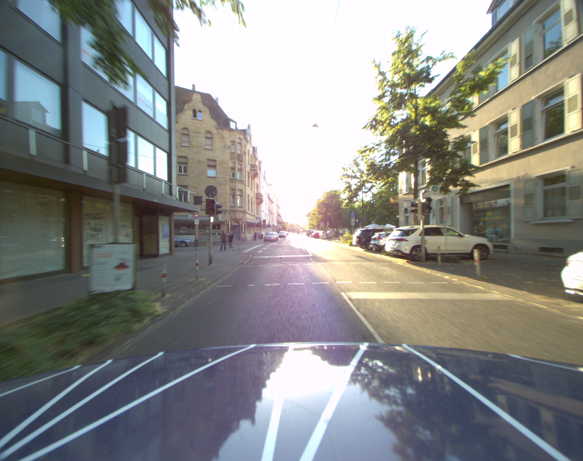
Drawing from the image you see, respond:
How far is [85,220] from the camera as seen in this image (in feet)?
26.3

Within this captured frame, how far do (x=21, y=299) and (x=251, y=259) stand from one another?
9410 mm

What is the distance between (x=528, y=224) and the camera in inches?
450

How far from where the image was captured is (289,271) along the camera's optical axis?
910 cm

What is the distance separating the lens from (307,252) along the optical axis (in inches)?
648

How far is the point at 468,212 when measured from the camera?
16.1m

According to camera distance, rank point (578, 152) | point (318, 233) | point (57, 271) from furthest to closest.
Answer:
1. point (318, 233)
2. point (578, 152)
3. point (57, 271)

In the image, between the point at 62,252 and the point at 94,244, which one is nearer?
the point at 62,252

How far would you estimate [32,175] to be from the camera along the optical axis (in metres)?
5.26

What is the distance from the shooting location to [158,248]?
12.3 m

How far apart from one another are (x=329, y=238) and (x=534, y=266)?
3331 centimetres

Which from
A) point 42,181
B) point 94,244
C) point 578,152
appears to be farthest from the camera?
point 578,152

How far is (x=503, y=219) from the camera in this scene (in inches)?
539

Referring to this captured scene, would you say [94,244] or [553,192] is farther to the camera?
[553,192]

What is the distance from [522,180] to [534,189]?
0.86 m

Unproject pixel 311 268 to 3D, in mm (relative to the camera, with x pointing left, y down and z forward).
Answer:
(-877, 1715, 9766)

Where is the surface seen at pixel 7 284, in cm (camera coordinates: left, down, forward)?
(749, 142, 577)

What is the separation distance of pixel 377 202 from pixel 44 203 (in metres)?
45.9

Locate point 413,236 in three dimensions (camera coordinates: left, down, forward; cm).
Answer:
(-606, 28, 1076)

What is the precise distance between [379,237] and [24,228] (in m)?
16.4

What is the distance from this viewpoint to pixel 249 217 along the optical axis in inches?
1413

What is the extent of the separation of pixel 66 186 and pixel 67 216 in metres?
1.98

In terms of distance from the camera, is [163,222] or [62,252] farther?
[163,222]
